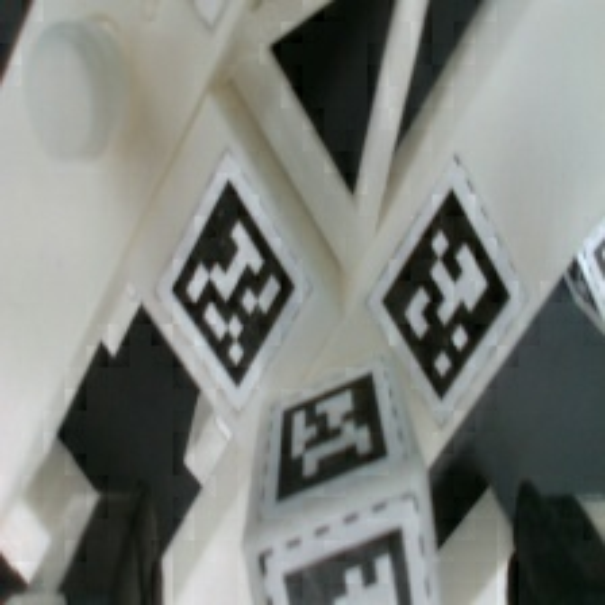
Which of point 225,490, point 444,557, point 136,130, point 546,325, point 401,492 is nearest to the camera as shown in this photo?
point 401,492

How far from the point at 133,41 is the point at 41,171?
0.03 meters

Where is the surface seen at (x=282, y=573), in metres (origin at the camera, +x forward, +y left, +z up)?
(0.072, 0.004, -0.026)

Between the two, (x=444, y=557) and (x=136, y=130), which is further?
(x=444, y=557)

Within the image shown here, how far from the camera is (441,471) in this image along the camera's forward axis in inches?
8.52

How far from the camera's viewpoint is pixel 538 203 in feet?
0.30

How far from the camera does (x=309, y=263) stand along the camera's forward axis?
3.76 inches

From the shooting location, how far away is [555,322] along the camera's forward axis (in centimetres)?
20.0

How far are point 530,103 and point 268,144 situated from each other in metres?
0.06

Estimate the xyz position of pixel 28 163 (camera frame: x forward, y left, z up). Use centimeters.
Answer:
(9.0, 5.9, 1.6)

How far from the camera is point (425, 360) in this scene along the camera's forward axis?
9.8 centimetres

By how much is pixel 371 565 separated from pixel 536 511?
0.03 meters

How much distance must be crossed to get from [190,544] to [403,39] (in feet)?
0.30

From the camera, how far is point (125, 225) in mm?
92

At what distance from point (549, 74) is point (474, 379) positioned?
3.9 centimetres

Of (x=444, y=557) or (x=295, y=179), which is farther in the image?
(x=444, y=557)

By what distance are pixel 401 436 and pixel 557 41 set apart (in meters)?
0.06

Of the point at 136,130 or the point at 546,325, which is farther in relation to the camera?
the point at 546,325

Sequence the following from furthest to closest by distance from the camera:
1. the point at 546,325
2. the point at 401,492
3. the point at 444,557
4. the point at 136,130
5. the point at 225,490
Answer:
the point at 444,557 → the point at 546,325 → the point at 225,490 → the point at 136,130 → the point at 401,492

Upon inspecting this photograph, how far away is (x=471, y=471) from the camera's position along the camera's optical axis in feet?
0.71

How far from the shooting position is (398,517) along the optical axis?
0.227ft

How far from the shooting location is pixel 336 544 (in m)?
0.07

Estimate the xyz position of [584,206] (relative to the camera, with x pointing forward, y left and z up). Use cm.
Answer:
(9.0, -5.9, 1.1)
